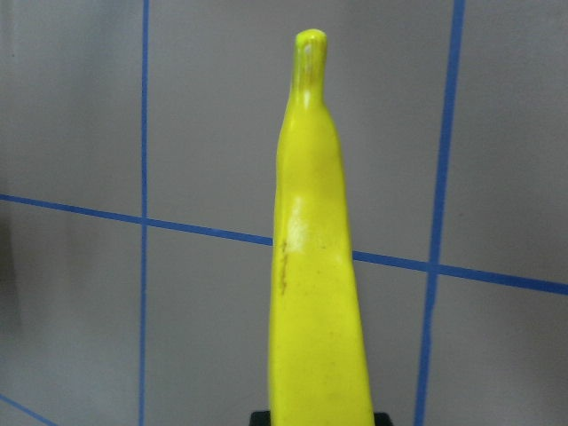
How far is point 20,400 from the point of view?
0.774m

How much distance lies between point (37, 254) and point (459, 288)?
675 millimetres

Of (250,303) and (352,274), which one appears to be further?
(250,303)

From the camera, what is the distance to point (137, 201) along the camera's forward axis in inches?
23.24

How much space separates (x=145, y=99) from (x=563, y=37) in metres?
0.484

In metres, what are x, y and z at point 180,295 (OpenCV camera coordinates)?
(-0.143, 0.117, 0.567)

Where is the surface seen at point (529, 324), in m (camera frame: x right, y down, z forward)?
(0.225, 0.104, 0.375)

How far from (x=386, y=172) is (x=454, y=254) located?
105mm

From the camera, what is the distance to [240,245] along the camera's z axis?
51.4 cm

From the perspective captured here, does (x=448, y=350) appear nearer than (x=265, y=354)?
Yes

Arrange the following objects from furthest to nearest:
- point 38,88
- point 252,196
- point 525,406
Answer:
point 38,88, point 252,196, point 525,406

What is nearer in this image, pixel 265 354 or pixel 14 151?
pixel 265 354

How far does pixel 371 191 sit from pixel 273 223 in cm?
12.4

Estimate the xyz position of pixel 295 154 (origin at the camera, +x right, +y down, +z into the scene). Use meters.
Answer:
(0.005, -0.023, 0.165)

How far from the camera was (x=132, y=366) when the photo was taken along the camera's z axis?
24.51 inches

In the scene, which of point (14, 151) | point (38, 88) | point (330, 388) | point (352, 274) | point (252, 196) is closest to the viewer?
point (330, 388)

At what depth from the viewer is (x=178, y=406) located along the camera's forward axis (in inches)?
23.01

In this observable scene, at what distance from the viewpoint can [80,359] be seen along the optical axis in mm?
679

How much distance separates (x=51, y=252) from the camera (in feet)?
2.268

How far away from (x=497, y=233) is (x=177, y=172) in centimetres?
39.1

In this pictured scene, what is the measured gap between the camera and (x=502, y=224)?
0.379m

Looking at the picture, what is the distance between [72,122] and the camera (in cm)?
64.1

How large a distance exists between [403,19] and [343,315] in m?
0.360
